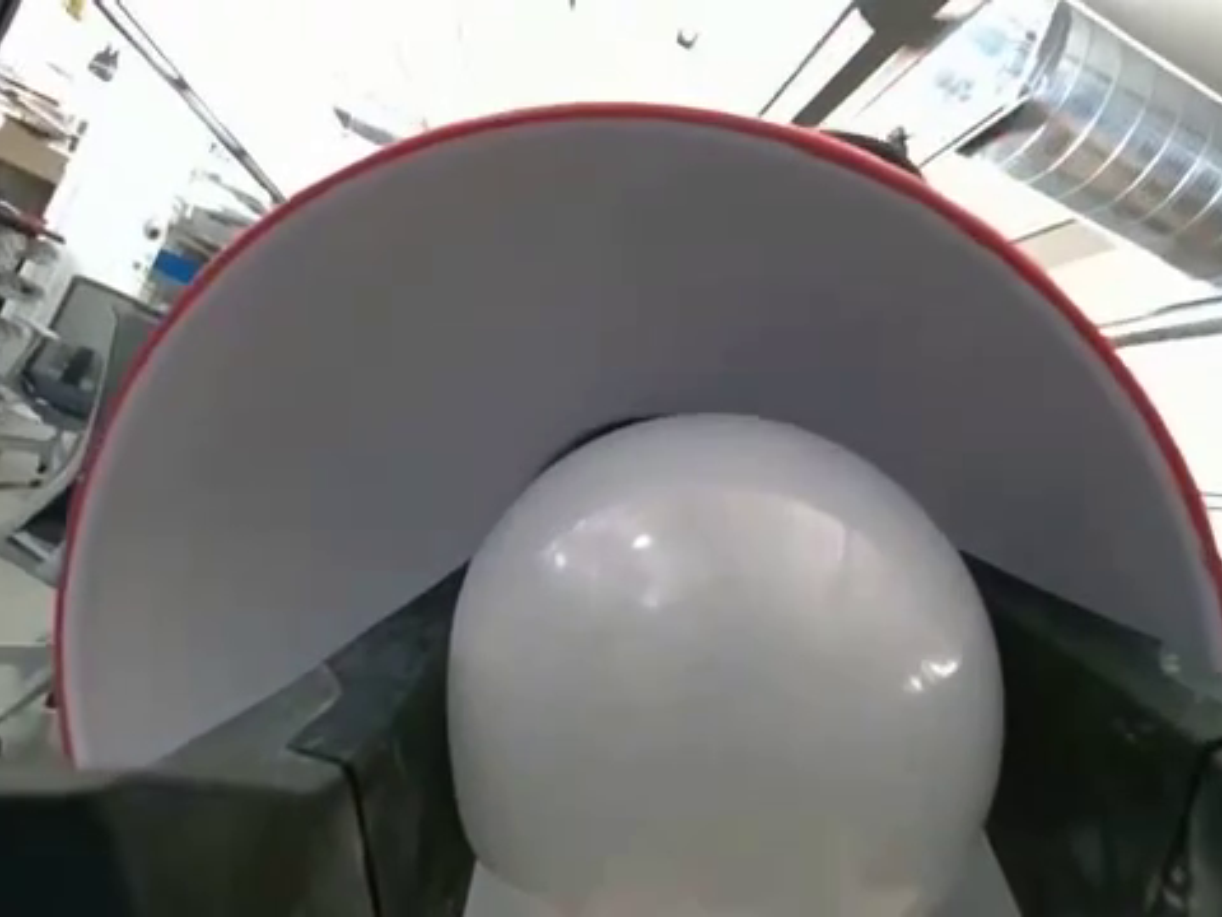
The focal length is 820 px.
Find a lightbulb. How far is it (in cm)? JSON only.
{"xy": [729, 668], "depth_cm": 6.9}
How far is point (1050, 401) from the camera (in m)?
0.091
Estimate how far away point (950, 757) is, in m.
0.070
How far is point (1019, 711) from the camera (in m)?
0.078
